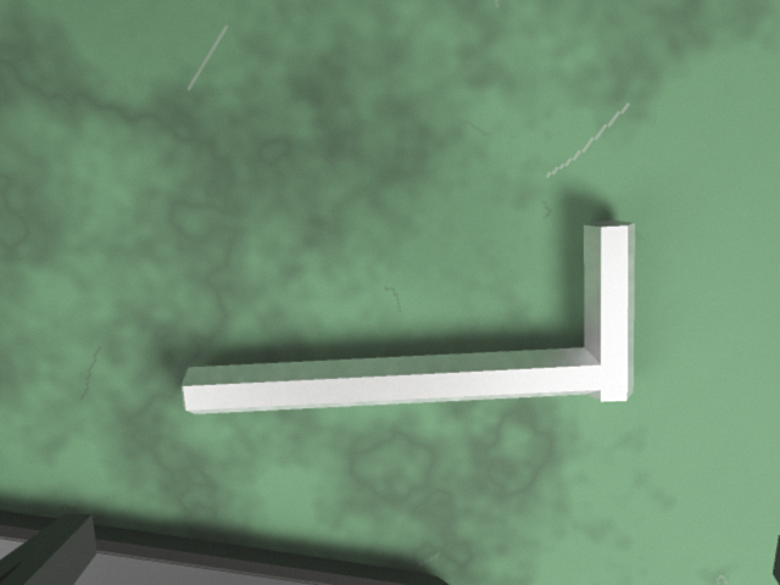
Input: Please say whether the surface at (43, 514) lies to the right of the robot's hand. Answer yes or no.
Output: no
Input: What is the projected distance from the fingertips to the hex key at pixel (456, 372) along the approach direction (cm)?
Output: around 3.7 centimeters
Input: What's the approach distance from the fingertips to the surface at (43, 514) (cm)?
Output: around 4.1 centimeters
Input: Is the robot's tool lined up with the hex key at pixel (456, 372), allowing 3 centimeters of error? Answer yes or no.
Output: yes
